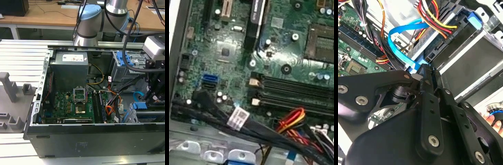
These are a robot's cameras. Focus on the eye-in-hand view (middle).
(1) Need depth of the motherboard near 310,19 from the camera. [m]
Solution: approx. 0.350 m
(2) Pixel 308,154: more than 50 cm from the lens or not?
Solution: no
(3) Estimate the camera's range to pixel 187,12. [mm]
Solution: approx. 337 mm
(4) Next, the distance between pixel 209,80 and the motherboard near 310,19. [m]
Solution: approx. 0.136 m
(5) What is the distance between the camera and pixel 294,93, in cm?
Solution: approx. 32.5 cm
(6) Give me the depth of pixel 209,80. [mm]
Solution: approx. 321 mm
